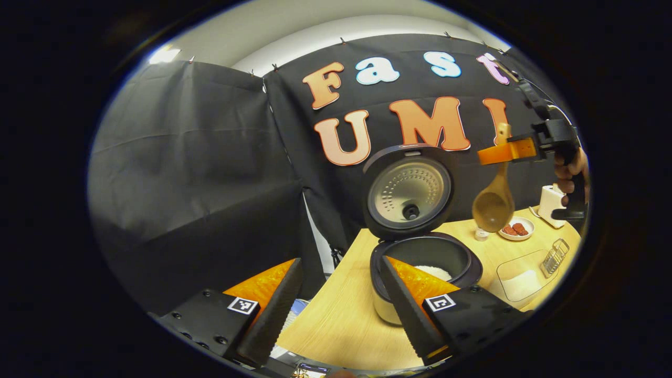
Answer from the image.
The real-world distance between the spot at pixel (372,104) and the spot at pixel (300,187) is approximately 69 cm.
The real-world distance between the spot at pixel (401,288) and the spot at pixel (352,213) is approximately 92 cm.
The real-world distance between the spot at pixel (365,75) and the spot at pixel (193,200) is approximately 102 cm.
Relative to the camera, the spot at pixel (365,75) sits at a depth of 67 cm.
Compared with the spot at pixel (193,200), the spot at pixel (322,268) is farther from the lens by 69 cm.
